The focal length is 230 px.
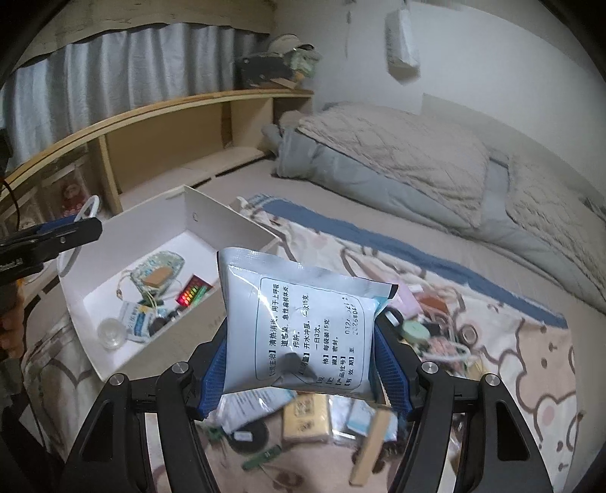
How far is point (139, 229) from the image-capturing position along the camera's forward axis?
0.37 m

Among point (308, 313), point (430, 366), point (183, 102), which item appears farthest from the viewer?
point (183, 102)

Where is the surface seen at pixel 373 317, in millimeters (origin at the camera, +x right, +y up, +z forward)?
(32, -27, 104)

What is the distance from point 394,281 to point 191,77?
1.09 m

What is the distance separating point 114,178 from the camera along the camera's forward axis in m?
0.59

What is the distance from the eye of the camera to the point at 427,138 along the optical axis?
0.68m

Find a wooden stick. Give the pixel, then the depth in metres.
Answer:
[371, 447], 0.186 metres

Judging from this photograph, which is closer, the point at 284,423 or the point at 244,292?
the point at 244,292

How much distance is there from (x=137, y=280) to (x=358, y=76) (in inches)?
46.21

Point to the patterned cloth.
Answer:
(522, 341)

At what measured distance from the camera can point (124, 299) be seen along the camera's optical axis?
32.1 cm

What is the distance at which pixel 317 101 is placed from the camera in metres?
1.01

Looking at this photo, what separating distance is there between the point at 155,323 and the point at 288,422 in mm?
215

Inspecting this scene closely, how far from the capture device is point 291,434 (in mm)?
203

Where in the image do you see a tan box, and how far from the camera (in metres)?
[307,417], 0.215 metres

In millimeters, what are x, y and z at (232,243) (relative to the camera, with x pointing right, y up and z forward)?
(-133, 32, 415)

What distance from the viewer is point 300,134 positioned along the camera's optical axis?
2.319ft

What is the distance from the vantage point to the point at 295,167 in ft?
2.43

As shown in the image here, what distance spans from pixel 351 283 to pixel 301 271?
0.085ft

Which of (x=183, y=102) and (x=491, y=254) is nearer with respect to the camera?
(x=183, y=102)

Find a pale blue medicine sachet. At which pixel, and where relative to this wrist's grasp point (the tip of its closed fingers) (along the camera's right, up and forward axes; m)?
[300, 325], offset (-0.003, 0.011, -0.040)
